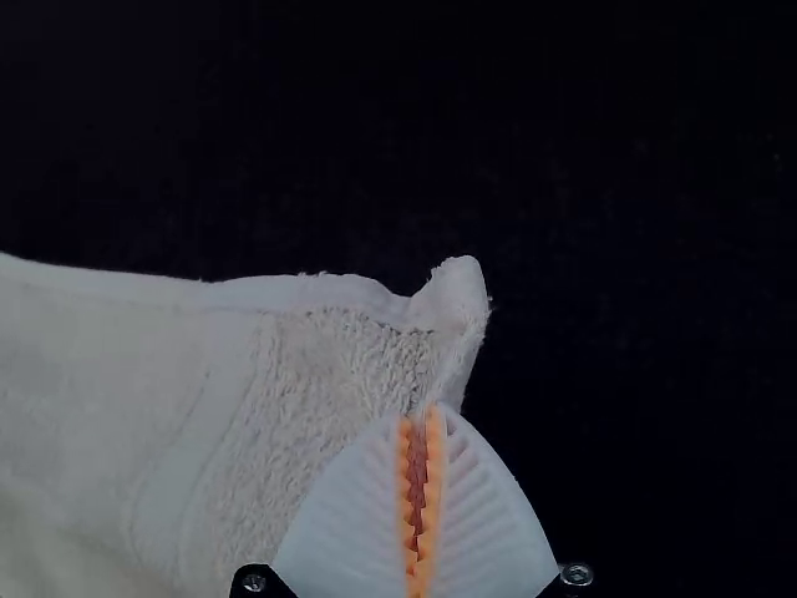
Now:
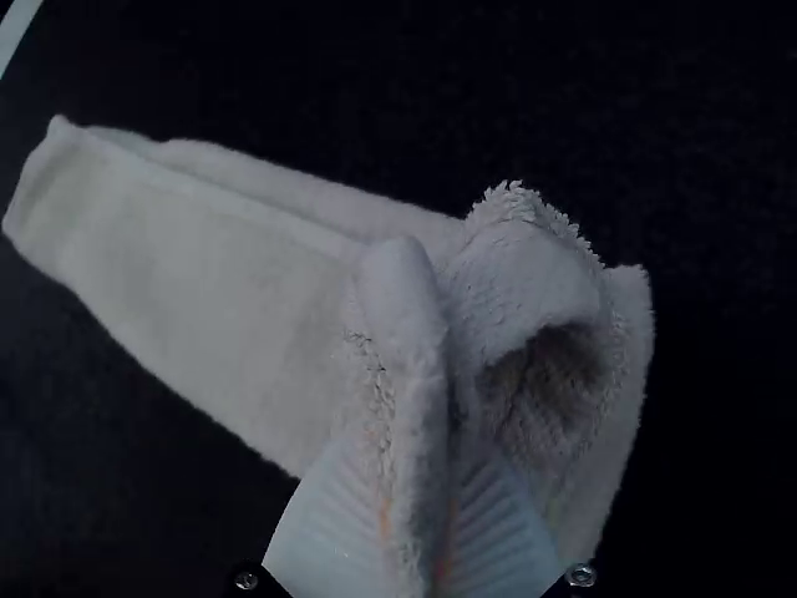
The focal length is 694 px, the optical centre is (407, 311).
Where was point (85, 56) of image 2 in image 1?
out of view
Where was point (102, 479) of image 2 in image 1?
out of view
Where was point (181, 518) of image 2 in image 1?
out of view
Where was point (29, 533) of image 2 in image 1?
out of view
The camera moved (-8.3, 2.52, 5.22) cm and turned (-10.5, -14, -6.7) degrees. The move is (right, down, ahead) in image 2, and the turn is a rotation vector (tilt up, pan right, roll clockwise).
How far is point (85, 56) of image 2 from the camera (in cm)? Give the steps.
In image 1: out of view, so can't triangulate
Estimated depth ~ 41.0 cm
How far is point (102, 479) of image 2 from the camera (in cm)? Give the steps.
In image 1: out of view, so can't triangulate
Estimated depth ~ 27.2 cm
